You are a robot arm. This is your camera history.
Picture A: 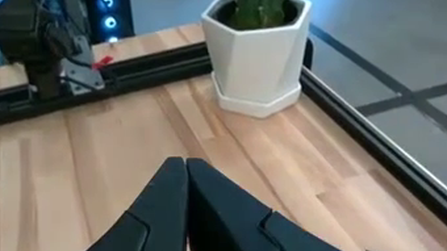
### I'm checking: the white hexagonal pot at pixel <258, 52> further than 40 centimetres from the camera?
yep

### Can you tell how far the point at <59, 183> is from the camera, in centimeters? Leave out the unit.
51.3

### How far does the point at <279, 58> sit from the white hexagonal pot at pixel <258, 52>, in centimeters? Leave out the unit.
3.2

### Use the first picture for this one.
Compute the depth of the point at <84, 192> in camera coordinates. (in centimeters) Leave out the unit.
50.2

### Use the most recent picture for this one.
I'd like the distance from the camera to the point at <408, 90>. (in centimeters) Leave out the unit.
214.0

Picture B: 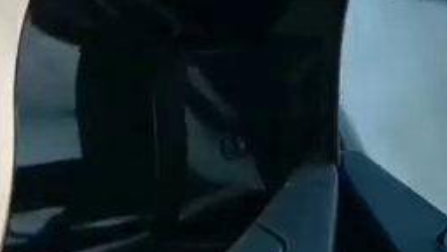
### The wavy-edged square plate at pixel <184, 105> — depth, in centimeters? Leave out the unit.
14.6

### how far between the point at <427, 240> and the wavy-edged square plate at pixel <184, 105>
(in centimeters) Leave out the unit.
8.7

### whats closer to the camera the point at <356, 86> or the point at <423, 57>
point at <356, 86>

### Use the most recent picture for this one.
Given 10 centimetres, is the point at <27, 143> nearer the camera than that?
nope

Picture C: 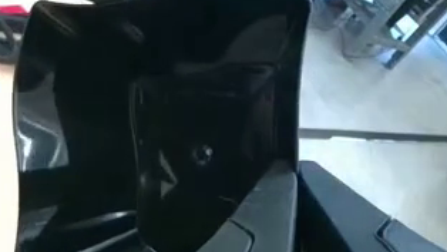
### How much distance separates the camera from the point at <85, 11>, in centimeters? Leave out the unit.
13.5

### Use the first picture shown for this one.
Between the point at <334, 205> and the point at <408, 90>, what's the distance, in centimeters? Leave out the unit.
181.4

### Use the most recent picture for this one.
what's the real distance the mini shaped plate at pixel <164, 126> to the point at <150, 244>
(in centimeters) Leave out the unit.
3.7

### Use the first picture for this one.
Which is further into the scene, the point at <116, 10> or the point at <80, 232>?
point at <116, 10>

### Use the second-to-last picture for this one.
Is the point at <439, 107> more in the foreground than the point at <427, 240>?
nope

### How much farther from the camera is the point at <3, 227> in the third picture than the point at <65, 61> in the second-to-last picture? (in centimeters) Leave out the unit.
24.4

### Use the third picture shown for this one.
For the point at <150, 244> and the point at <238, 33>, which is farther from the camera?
point at <150, 244>

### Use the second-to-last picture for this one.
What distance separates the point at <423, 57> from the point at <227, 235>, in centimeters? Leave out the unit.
260.4

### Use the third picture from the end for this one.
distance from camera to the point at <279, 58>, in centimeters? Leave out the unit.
55.8

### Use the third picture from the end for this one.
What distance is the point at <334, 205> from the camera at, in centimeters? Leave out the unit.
49.6

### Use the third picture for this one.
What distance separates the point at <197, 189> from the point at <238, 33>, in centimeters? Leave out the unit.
4.8

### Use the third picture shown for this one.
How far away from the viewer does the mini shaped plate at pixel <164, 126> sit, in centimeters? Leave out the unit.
14.4

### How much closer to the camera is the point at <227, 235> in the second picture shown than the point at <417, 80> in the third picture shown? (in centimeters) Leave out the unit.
374.4

